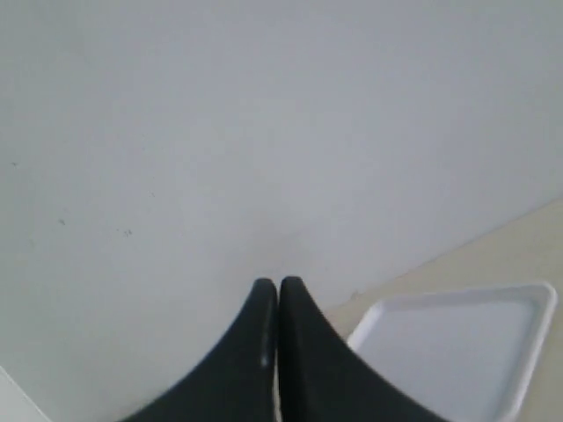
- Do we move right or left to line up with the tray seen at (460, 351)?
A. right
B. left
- A
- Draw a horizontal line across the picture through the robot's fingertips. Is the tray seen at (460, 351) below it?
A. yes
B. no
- A
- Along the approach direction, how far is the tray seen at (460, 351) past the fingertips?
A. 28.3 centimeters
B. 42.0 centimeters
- A
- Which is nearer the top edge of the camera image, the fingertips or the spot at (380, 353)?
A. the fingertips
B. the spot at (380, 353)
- A
